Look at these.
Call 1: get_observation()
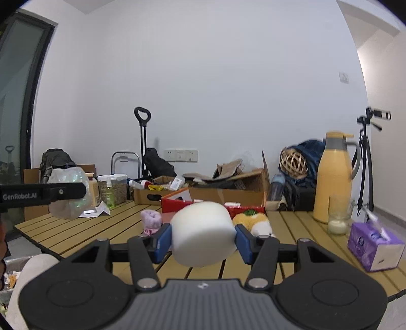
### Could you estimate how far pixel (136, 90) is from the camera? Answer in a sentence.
From the lens, pixel (136, 90) is about 1358 mm away.

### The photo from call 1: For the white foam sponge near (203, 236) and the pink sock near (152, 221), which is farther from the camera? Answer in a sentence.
Comparing the white foam sponge near (203, 236) with the pink sock near (152, 221), the object at greater depth is the pink sock.

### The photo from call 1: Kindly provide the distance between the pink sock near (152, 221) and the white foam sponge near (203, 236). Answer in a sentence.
The distance of the pink sock near (152, 221) from the white foam sponge near (203, 236) is about 371 mm.

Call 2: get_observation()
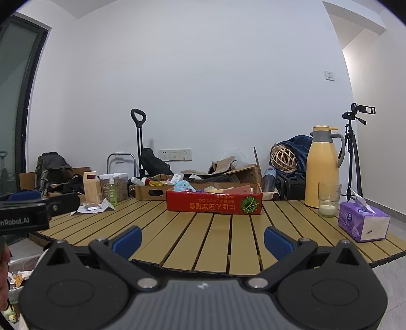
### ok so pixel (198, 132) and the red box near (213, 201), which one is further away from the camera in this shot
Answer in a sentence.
From the camera's viewpoint, the farther of pixel (198, 132) and the red box near (213, 201) is pixel (198, 132).

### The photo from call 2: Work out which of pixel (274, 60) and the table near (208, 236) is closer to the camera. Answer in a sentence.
Of the two, pixel (274, 60) and the table near (208, 236), the one nearest the camera is the table near (208, 236).

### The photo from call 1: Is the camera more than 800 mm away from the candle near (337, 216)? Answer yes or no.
No

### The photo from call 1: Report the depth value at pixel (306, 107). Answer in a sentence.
The camera sees pixel (306, 107) at a depth of 1110 mm.

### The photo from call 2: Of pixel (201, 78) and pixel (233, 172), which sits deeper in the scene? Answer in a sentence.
Of pixel (201, 78) and pixel (233, 172), the more remote from the camera is pixel (201, 78).

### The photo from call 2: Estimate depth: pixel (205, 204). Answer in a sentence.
The distance between the lens and pixel (205, 204) is 617 mm.

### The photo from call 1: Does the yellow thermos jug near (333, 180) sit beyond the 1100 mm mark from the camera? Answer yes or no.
No

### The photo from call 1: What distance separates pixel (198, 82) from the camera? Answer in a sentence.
From where the picture was taken, pixel (198, 82) is about 1251 mm away.

